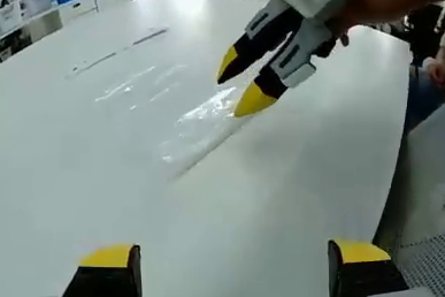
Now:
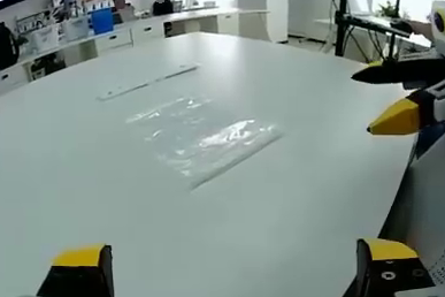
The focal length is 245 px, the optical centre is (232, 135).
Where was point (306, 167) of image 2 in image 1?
[297, 141]
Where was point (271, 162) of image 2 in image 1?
[260, 137]
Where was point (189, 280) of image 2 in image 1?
[191, 283]
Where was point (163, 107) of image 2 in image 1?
[135, 79]
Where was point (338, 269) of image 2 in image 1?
hidden
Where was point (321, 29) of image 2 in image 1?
out of view
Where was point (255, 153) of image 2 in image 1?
[241, 127]
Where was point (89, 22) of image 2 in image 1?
out of view
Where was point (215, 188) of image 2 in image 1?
[203, 172]
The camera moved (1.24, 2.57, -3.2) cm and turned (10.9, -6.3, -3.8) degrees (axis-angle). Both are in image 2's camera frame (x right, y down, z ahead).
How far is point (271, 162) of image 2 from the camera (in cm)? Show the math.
Same point in image 1: (260, 137)
Lens distortion: small
Corrected for the turn = (260, 137) rotated by (-10.9, 6.3, 3.8) degrees = (287, 188)
Shift in y = 188 - 162 = 26 px
Pixels from centre = 188 - 135 = 53 px
Depth = (focal length * move down - pixels from centre * move ahead) / shift = (245 * 2.57 - 53 * (-3.2)) / 26 = (629.65 - (-169.6)) / 26 = 799.25 / 26 = 30.7 cm
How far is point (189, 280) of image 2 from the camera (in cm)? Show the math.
Same point in image 1: (191, 283)
Lens distortion: too large to triangulate
Depth ≈ 18.1 cm
